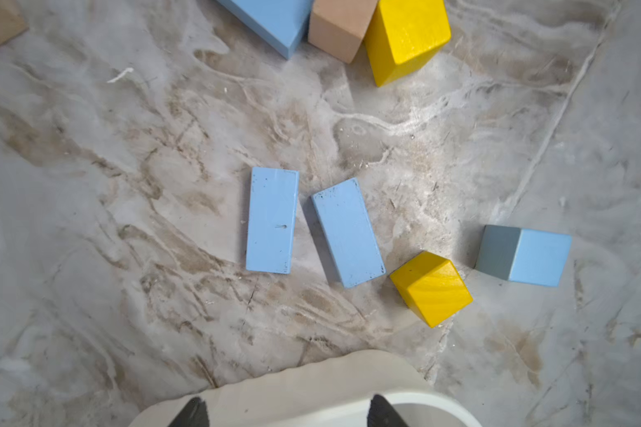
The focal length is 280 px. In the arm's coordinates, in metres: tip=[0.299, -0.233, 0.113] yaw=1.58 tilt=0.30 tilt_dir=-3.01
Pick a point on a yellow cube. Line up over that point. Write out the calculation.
Yellow cube: at (429, 283)
Where the gripper would land: (294, 300)
Error right in the image ≈ 0.079 m
Error up in the image ≈ 0.020 m
Image right, in the arm's axes = (cos(yaw), sin(yaw)) = (cos(1.58), sin(1.58)) = (-0.009, 1.000)
Image up, in the arm's axes = (-sin(yaw), cos(yaw)) = (-1.000, -0.009)
Move = error right · image right + error up · image up = 0.079 · (-0.009, 1.000) + 0.020 · (-1.000, -0.009) = (-0.021, 0.079) m
New position = tip + move = (0.299, -0.233) + (-0.021, 0.079) = (0.278, -0.154) m
Length of the move = √((-0.021)² + 0.079²) = 0.082 m
Lined up before the move (within 0.02 m)? 0.082 ≥ 0.02, so no
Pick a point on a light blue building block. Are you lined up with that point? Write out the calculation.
Light blue building block: at (522, 256)
Where the gripper would land: (294, 300)
Error right in the image ≈ 0.131 m
Error up in the image ≈ 0.036 m
Image right, in the arm's axes = (cos(yaw), sin(yaw)) = (cos(1.58), sin(1.58)) = (-0.009, 1.000)
Image up, in the arm's axes = (-sin(yaw), cos(yaw)) = (-1.000, -0.009)
Move = error right · image right + error up · image up = 0.131 · (-0.009, 1.000) + 0.036 · (-1.000, -0.009) = (-0.037, 0.131) m
New position = tip + move = (0.299, -0.233) + (-0.037, 0.131) = (0.262, -0.102) m
Length of the move = √((-0.037)² + 0.131²) = 0.136 m
Lined up (within 0.02 m)? 0.136 ≥ 0.02, so no
